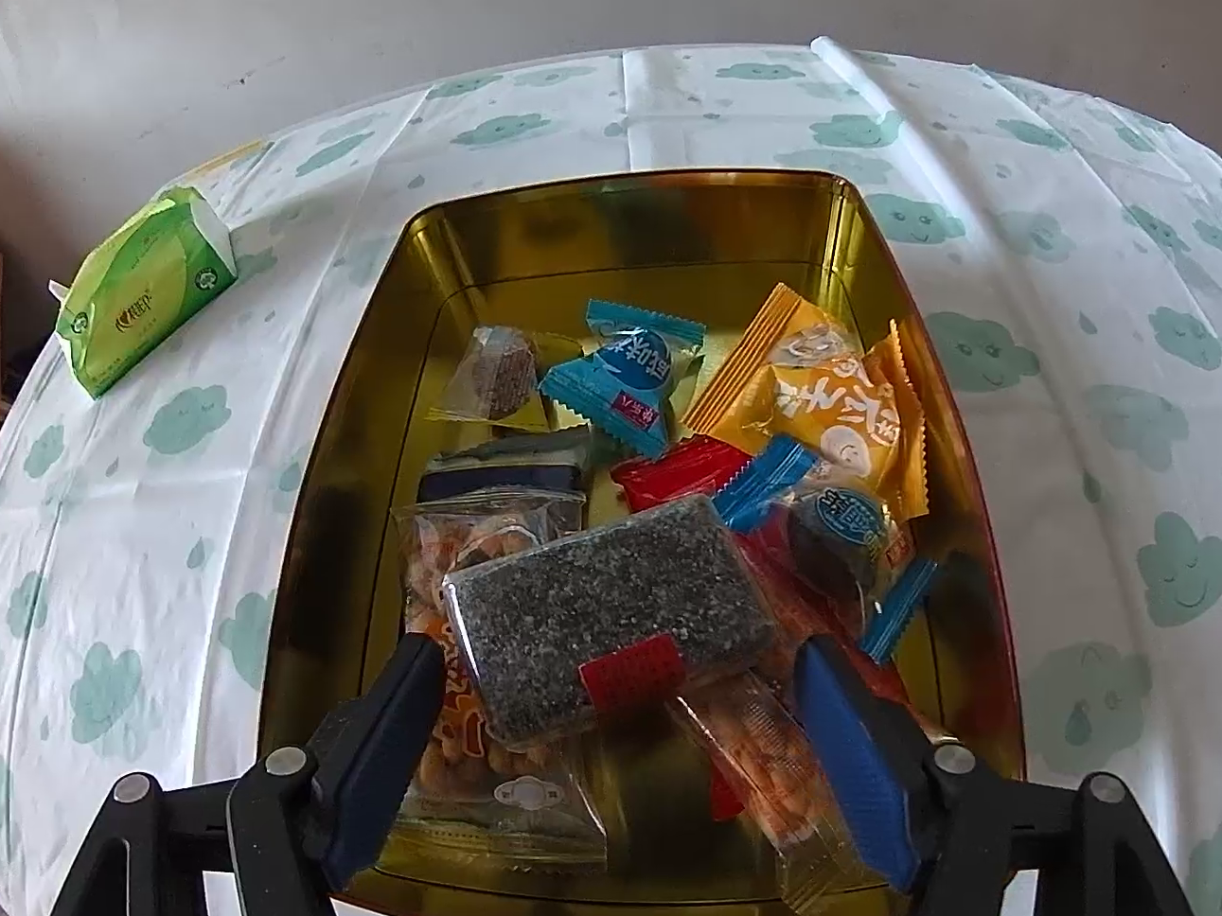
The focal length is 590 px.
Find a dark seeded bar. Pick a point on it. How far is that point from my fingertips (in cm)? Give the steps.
Where the fingertips would meet: at (619, 643), depth ≈ 13.1 cm
Dark seeded bar: at (537, 614), depth ≈ 10.7 cm
Ahead = object depth - fingertip depth = 10.7 - 13.1 = -2.4 cm
Right of the fingertips ≈ -1.5 cm
Down from the fingertips ≈ -1.2 cm
Total distance = √(ahead² + right² + down²) = √((-2.4)² + (-1.5)² + (-1.2)²) = 3.1 cm
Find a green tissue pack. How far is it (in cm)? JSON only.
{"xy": [168, 259], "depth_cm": 25.3}
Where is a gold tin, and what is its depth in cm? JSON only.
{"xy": [699, 247], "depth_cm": 22.7}
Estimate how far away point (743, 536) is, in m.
0.143
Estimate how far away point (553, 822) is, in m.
0.117
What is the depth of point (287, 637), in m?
0.128
